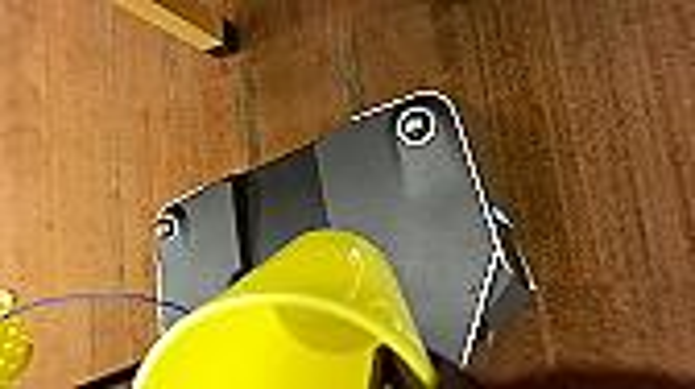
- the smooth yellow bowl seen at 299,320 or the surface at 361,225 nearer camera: The smooth yellow bowl seen at 299,320.
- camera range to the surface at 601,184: 65.0 cm.
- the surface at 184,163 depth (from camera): 112.1 cm.
